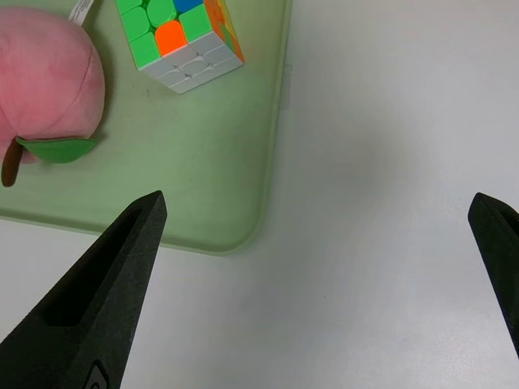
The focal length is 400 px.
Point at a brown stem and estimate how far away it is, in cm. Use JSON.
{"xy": [11, 160], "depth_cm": 27.7}
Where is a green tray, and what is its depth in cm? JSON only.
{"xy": [187, 143], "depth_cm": 30.2}
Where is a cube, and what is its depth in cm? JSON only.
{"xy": [181, 39], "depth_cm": 24.0}
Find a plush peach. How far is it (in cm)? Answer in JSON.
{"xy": [15, 72], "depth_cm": 24.6}
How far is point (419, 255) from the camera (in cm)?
26.3
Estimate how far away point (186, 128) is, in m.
0.302
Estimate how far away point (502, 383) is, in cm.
25.1
